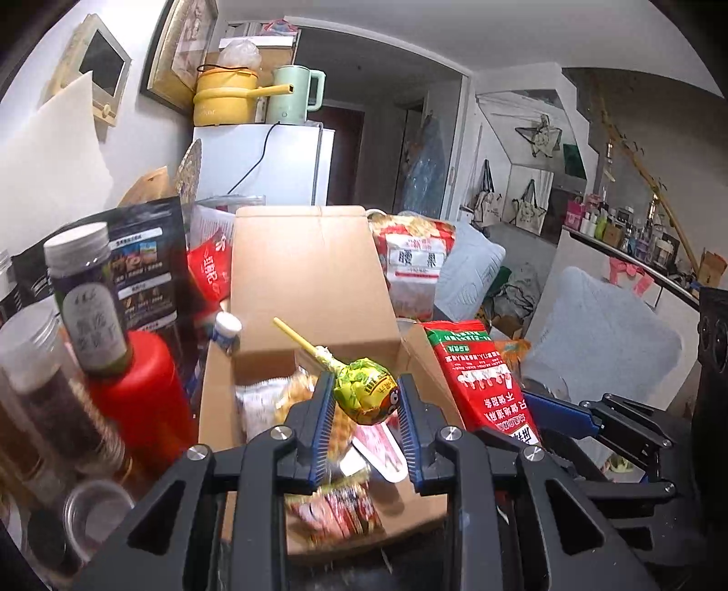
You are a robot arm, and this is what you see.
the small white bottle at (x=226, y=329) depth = 0.294 meters
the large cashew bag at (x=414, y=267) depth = 0.509 meters
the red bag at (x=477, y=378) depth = 0.136 meters
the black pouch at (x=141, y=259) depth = 0.233 meters
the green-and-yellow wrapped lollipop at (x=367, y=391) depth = 0.104 meters
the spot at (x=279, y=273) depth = 0.380 meters
